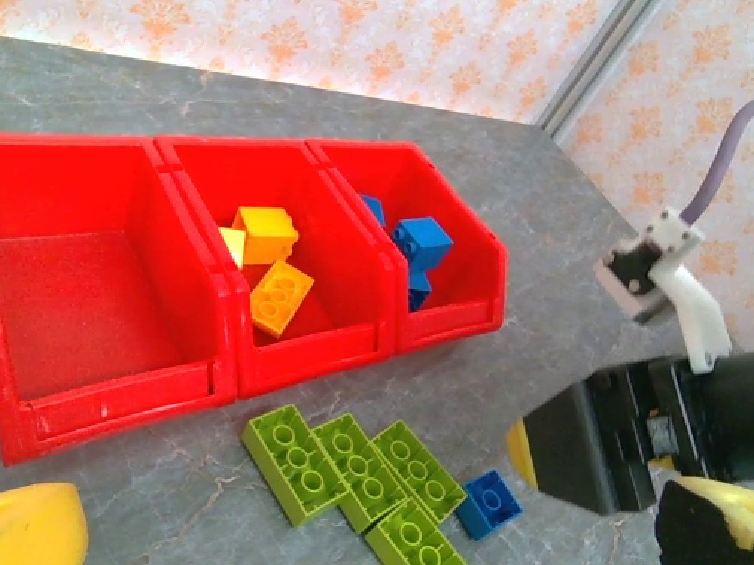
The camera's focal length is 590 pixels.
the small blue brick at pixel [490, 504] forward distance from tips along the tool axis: 21.2 cm.
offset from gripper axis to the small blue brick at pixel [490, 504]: Right by 8.1 cm, then down by 21.4 cm.
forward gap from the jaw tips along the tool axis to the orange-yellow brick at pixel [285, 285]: 31.7 cm.
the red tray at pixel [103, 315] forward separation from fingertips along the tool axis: 25.6 cm.
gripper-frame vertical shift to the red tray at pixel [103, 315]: Down by 10.2 cm.
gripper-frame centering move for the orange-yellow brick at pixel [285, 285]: Left by 6.0 cm, then down by 10.8 cm.
